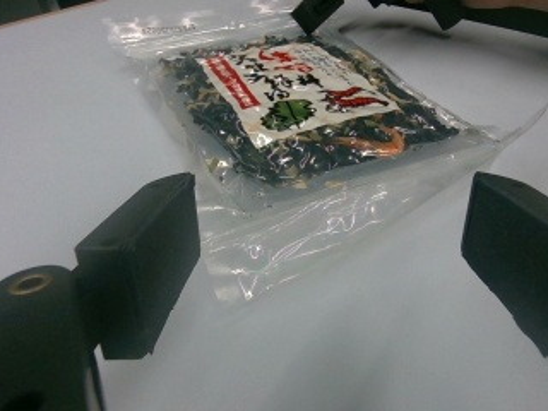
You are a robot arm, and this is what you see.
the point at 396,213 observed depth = 18.4cm
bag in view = yes
